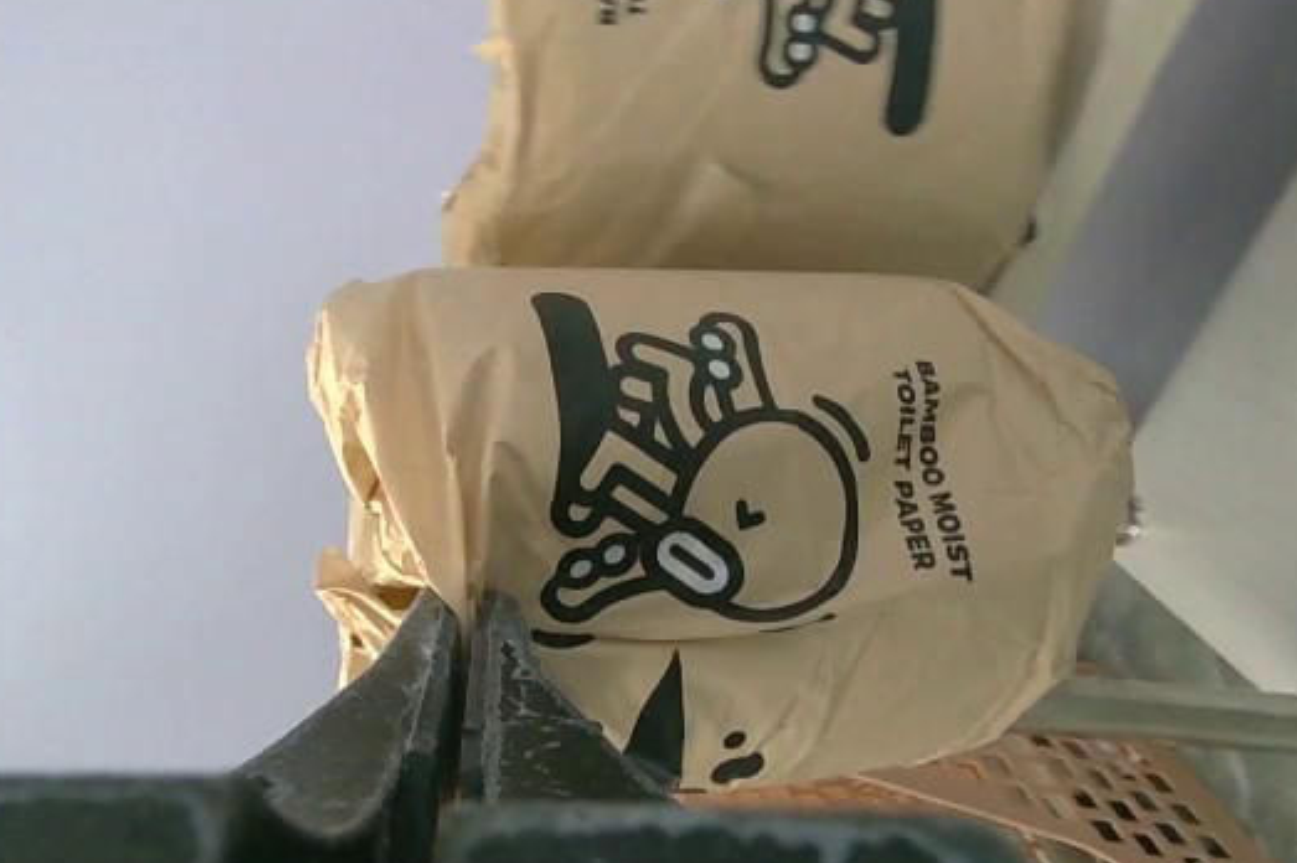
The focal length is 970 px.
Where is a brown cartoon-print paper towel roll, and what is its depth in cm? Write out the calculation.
Position in the image: (755, 78)
Edges: (497, 71), (1054, 92)
Size in pixels = √((1054 − 497)² + (92 − 71)²) = 557 px
Real size ≈ 12.0 cm
Distance = focal length × real size / size in pixels = 970 × 12.0 / 557 = 20.9 cm
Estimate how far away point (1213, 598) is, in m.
0.47
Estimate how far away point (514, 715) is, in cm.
9.1
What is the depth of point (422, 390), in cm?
14.6
